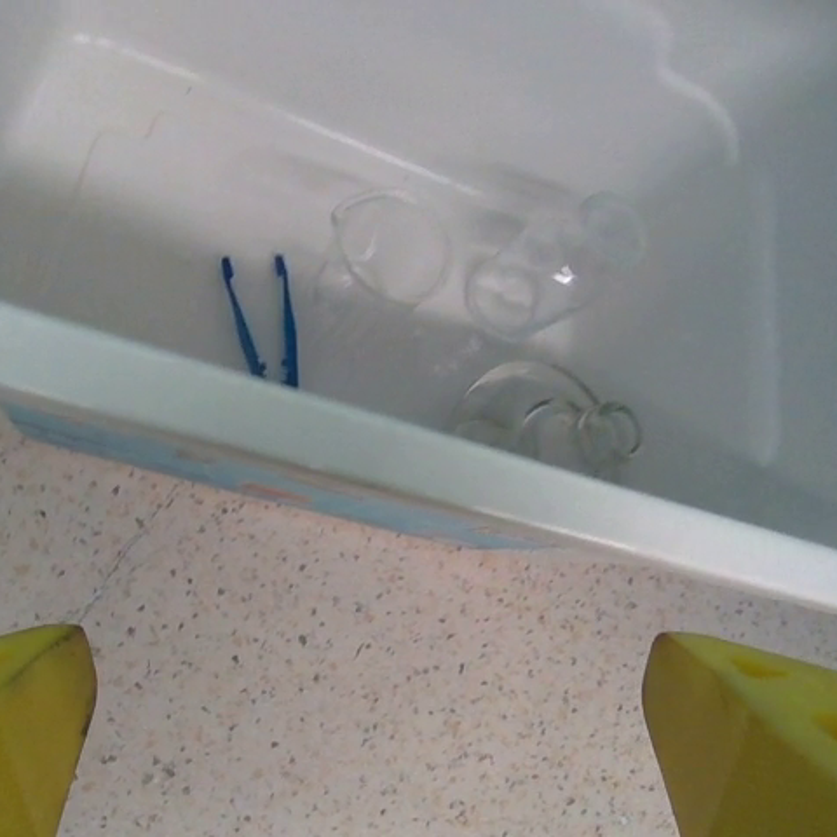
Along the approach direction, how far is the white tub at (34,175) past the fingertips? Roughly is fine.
9 inches from the fingertips.

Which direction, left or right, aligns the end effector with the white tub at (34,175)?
I'm going with left.

